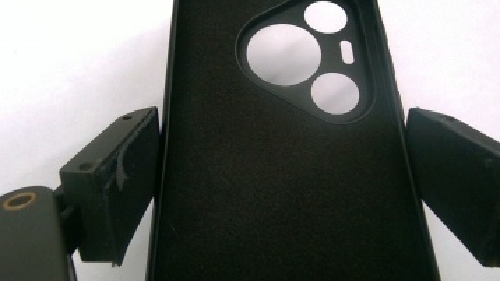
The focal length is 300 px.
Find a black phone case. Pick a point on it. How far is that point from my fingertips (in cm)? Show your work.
Where the fingertips would meet: pixel (277, 125), depth ≈ 11.2 cm
Black phone case: pixel (289, 211), depth ≈ 8.5 cm
Forward = object depth - fingertip depth = 8.5 - 11.2 = -2.7 cm
Right of the fingertips ≈ 0.1 cm
Down from the fingertips ≈ 2.4 cm
Straight-line distance = √(forward² + right² + down²) = √((-2.7)² + 0.1² + 2.4²) = 3.6 cm
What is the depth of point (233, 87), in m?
0.100
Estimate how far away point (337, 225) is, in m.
0.083
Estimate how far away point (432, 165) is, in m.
0.082
